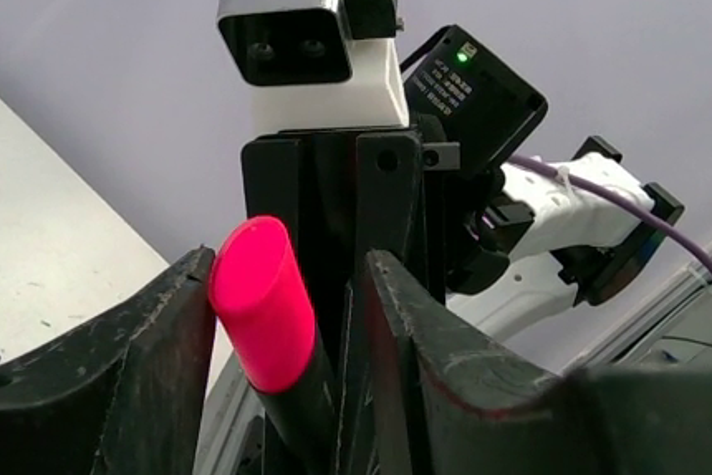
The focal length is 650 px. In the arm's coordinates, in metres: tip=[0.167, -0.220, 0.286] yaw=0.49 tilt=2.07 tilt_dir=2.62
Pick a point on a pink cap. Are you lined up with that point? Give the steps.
Pink cap: pixel (255, 290)
Going straight down, the gripper lands at: (288, 263)
Error right in the image: about -0.004 m
Error up in the image: about -0.020 m
Image right, in the arm's axes = (cos(yaw), sin(yaw)) = (cos(0.49), sin(0.49)) = (0.882, 0.471)
Image up, in the arm's axes = (-sin(yaw), cos(yaw)) = (-0.471, 0.882)
Move = error right * image right + error up * image up = -0.004 * (0.882, 0.471) + (-0.020) * (-0.471, 0.882) = (0.006, -0.020) m
Goal = tip + move = (0.167, -0.220) + (0.006, -0.020) = (0.173, -0.240) m
Distance to move = sqrt(0.006^2 + (-0.020)^2) = 0.021 m
Lined up (within 0.02 m)? 0.021 >= 0.02, so no
